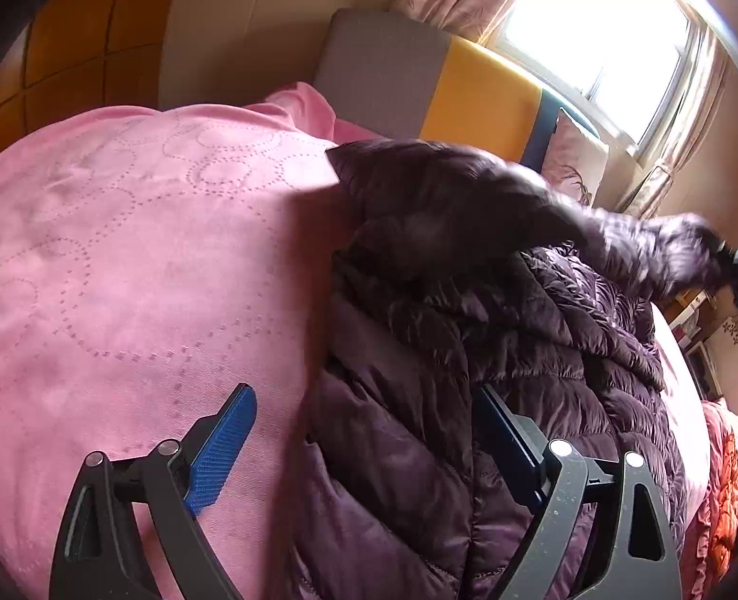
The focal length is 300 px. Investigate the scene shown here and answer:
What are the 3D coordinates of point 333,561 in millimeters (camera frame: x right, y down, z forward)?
(-12, 90, 71)

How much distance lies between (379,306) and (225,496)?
121 mm

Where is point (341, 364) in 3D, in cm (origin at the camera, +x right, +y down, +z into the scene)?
(-1.3, 3.0, 13.5)

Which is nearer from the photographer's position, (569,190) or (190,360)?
(190,360)

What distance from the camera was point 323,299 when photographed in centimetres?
17.7

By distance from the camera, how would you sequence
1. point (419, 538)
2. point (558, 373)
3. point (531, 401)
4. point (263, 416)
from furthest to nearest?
point (558, 373) → point (531, 401) → point (263, 416) → point (419, 538)

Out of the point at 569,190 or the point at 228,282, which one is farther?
the point at 569,190

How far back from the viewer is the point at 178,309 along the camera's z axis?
0.458 feet

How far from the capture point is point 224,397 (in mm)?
120

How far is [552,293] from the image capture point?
201mm

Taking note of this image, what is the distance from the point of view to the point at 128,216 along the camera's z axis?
17.3 centimetres

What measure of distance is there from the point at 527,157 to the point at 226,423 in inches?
44.81

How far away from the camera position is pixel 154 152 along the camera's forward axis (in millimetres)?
240

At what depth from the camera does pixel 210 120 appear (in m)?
0.317

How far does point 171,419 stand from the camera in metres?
0.103

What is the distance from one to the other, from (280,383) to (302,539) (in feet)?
0.246

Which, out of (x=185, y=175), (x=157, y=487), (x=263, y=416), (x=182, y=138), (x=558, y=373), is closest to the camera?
(x=157, y=487)

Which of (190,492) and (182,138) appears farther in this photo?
(182,138)

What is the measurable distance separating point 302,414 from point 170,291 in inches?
4.16

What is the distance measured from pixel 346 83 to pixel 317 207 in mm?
752

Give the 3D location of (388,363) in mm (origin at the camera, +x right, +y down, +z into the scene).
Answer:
(9, 30, 136)

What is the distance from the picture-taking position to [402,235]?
6.61 inches

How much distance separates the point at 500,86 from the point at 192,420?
111.8cm
